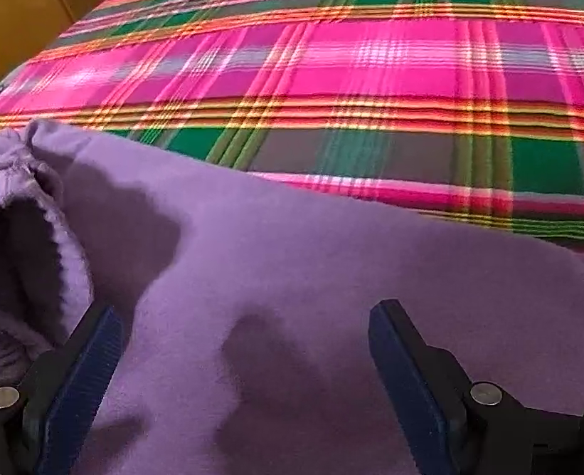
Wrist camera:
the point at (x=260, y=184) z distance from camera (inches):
7.7
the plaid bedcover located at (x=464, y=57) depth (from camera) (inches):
9.9
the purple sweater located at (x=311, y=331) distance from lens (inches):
6.1
